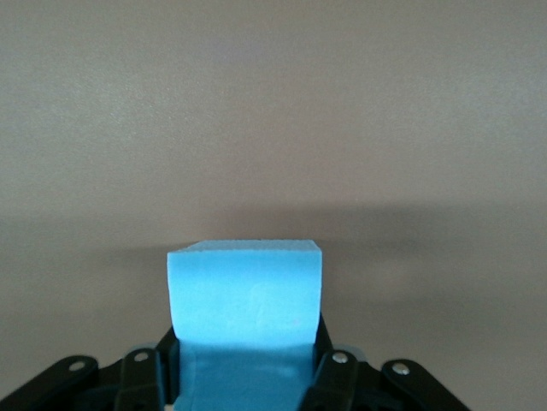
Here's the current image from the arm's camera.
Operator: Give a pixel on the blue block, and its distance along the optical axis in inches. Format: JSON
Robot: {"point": [246, 300], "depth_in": 5.0}
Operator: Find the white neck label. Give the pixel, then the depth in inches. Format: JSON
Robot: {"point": null, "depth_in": null}
